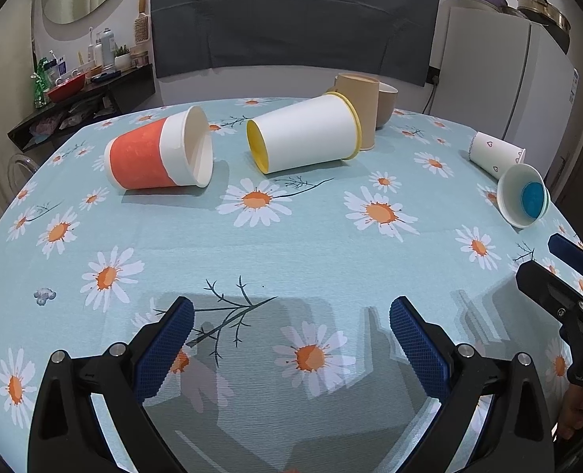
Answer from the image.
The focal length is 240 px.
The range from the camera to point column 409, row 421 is 8.8 centimetres.
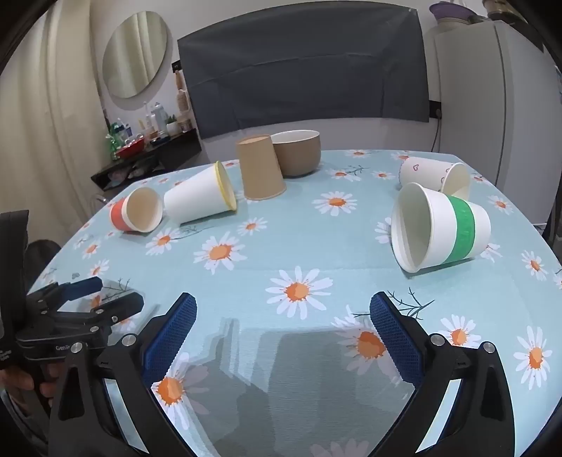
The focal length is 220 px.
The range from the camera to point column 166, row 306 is 18.0 centimetres.
